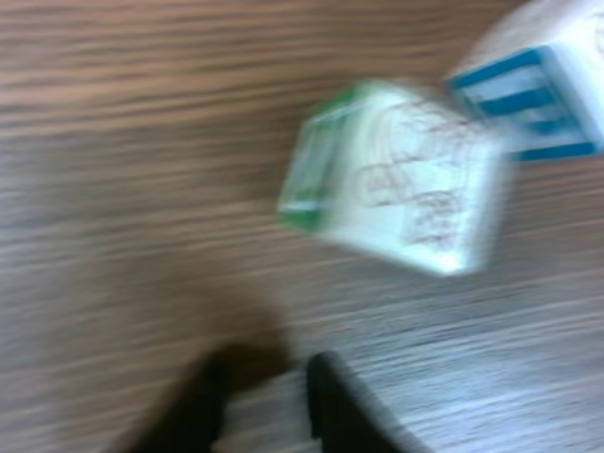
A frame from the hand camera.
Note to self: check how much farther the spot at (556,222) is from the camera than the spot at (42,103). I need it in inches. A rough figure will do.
2 inches
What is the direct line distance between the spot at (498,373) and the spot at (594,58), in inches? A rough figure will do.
3 inches
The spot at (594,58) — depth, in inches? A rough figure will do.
3 inches
